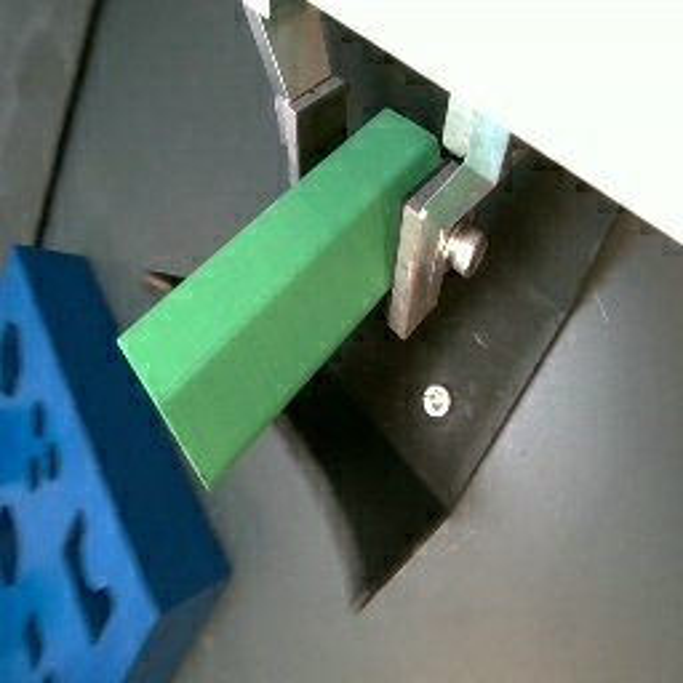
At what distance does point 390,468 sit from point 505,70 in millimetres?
117

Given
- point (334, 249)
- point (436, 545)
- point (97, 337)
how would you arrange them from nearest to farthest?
point (334, 249), point (436, 545), point (97, 337)

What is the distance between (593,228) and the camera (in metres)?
0.122

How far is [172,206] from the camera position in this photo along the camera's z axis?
273 millimetres

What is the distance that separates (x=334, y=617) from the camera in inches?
7.88

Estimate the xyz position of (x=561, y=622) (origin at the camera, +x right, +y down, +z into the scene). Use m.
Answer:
(0.082, 0.075, 0.148)

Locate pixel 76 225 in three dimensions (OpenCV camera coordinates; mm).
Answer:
(-211, -73, 340)

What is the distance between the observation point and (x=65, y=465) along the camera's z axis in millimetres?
244

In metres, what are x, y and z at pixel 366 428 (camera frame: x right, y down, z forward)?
(0.014, 0.026, 0.174)

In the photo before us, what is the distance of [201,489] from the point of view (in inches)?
9.97

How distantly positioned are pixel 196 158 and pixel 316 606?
0.681 feet

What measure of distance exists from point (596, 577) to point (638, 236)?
8.9 cm

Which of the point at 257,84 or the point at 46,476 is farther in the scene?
the point at 46,476

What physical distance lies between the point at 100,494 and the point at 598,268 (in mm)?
245

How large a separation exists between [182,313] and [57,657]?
231 millimetres

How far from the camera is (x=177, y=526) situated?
233mm

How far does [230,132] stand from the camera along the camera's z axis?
0.801 ft

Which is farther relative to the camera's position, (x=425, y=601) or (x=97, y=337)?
(x=97, y=337)

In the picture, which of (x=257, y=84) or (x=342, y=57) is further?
(x=257, y=84)

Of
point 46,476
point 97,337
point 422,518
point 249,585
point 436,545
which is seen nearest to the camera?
point 422,518

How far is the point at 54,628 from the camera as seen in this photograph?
249 millimetres

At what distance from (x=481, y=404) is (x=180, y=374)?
10.9 centimetres

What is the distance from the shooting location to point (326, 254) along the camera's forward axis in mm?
124
